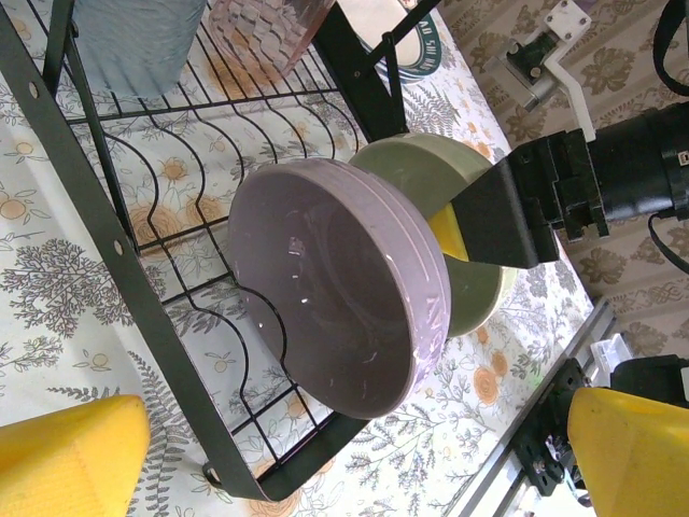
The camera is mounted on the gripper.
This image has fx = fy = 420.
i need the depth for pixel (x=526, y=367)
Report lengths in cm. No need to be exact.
Roughly 51 cm from the viewpoint.
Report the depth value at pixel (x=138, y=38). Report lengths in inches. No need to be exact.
Depth: 10 in.
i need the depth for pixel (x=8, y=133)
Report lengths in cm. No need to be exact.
Pixel (x=8, y=133) sits about 26 cm away.
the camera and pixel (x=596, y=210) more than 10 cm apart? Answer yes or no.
Yes.
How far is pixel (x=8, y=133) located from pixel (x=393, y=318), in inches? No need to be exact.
They're about 10 in apart.
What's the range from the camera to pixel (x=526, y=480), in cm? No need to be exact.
44 cm or so.
